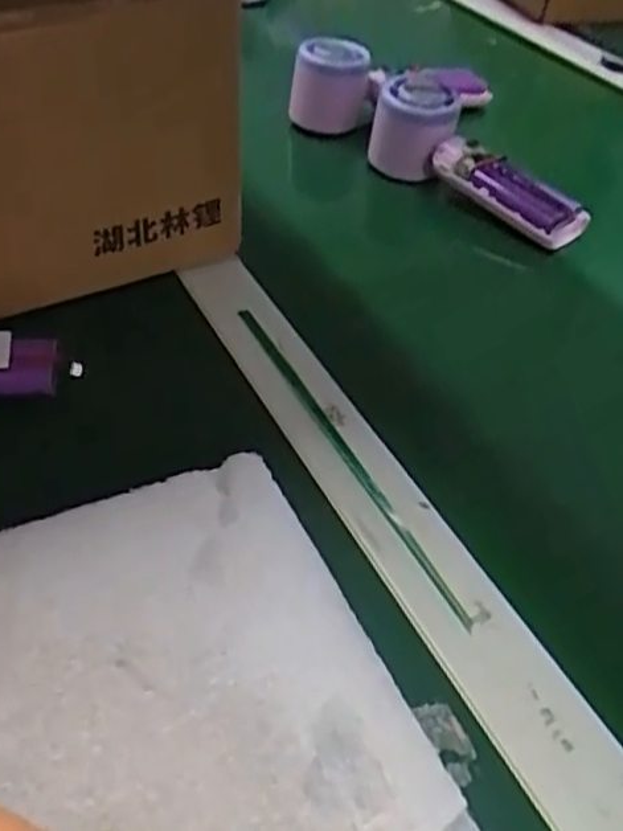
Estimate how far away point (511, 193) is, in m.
0.552
